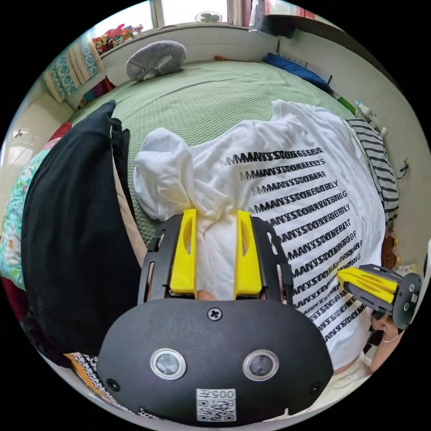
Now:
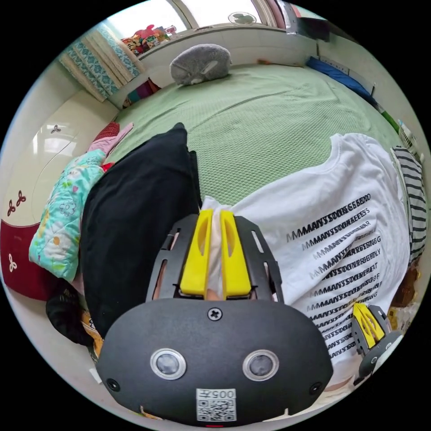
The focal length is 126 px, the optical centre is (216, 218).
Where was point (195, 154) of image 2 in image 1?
[129, 132]
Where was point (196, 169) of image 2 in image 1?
[127, 145]
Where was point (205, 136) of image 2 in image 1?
[142, 117]
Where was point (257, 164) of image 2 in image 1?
[188, 131]
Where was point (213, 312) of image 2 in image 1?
on the gripper
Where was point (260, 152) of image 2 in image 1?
[193, 121]
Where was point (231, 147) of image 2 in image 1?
[165, 122]
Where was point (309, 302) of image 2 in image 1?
hidden
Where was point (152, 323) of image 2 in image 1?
on the gripper
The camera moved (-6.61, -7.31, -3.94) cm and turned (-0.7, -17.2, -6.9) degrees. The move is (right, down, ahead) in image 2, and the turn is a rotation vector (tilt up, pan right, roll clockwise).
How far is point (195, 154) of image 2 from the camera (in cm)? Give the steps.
Same point in image 1: (129, 132)
Lens distortion: too large to triangulate
Depth ~ 34.1 cm
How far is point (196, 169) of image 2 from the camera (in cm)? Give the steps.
Same point in image 1: (127, 145)
Lens distortion: too large to triangulate
Depth ~ 32.2 cm
